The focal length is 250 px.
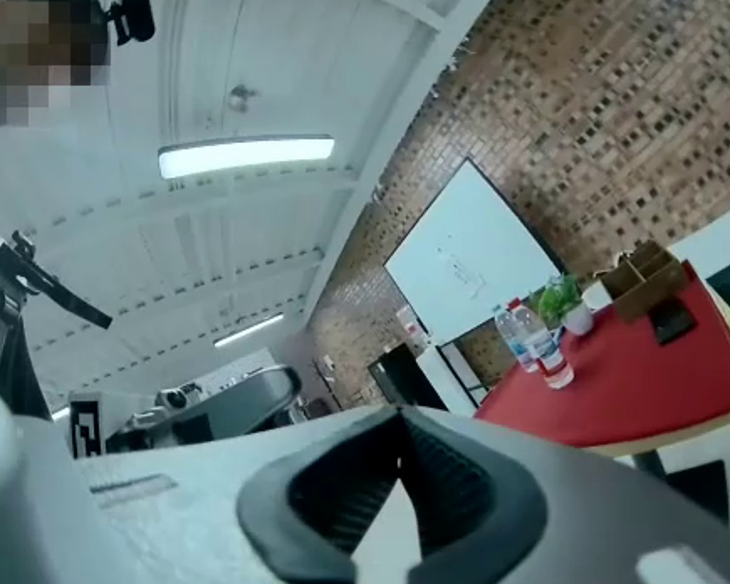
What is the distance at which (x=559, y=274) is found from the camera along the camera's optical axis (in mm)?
1156

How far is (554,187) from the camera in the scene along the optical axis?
1.247m

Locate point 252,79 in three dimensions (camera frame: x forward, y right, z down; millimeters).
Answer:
(1398, -832, -1453)

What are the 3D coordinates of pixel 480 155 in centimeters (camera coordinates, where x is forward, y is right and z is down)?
(156.9, 82.0, -99.9)

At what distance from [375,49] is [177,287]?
329.6 centimetres

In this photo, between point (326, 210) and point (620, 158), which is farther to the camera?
point (326, 210)

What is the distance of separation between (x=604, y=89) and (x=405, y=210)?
1827 millimetres

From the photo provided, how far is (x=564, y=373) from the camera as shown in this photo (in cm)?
45.6

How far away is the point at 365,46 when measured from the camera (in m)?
1.508

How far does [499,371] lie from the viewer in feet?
6.767

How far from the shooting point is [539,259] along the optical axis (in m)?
1.228

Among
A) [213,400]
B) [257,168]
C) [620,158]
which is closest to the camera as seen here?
[213,400]

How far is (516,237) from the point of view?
129.9 centimetres

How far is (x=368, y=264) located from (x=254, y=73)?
222.3 cm

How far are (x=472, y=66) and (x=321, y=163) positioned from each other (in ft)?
5.515

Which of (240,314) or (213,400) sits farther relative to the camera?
(240,314)

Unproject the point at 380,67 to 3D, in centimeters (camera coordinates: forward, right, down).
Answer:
(173.7, 7.1, -192.3)

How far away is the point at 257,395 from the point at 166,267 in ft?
10.351

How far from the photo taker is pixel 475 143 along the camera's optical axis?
1561 millimetres

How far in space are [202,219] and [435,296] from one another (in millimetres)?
2306

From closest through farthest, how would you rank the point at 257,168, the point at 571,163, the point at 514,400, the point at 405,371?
the point at 514,400, the point at 571,163, the point at 257,168, the point at 405,371

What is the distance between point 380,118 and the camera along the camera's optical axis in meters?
2.258

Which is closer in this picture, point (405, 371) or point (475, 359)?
point (475, 359)
